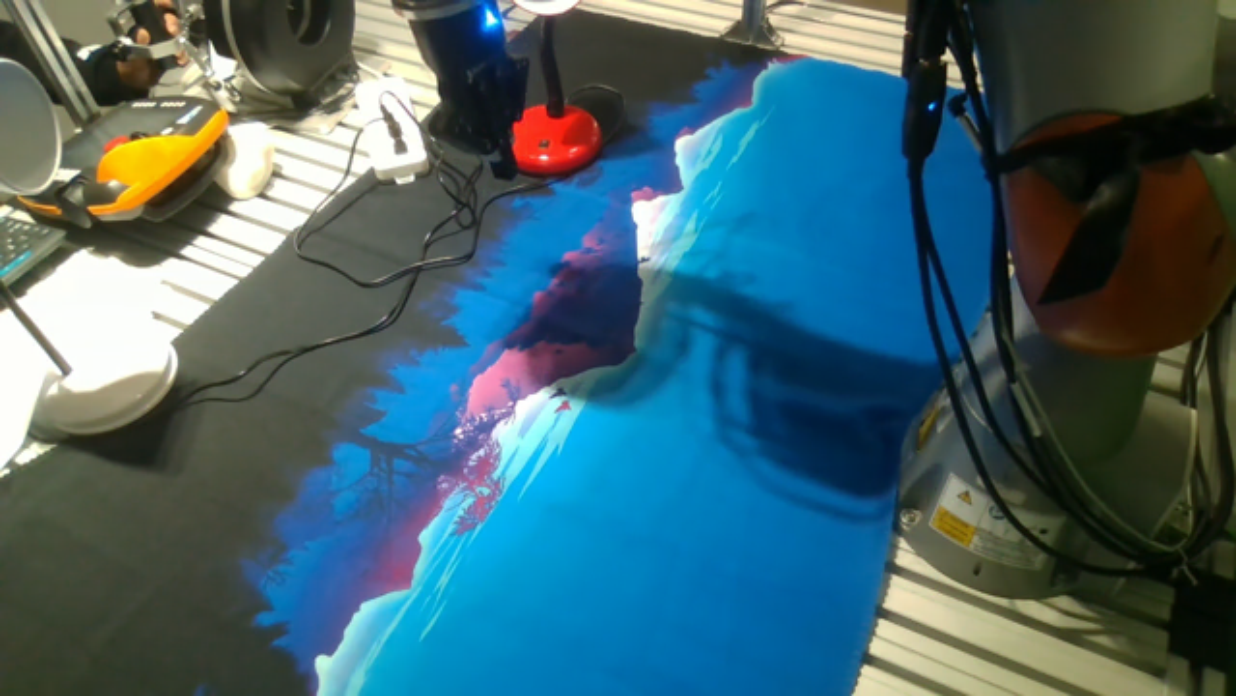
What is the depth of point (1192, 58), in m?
0.447
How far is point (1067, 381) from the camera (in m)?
0.550
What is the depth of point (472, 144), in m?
0.770
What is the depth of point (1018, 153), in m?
0.502
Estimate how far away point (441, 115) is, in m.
0.747
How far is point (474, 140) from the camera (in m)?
0.771
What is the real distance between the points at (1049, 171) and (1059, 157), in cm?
0.9
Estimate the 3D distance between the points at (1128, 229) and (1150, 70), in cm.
8.1
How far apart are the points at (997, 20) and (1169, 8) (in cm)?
8.1
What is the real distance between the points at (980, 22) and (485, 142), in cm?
42.9
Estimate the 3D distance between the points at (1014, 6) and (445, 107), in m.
0.450
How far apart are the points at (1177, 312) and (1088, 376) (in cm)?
6.4
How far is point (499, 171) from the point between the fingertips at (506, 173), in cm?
2.3
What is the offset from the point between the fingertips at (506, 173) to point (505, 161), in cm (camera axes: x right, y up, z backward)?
0.1, 0.6, 2.6
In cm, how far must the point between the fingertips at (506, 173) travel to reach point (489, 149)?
4.5
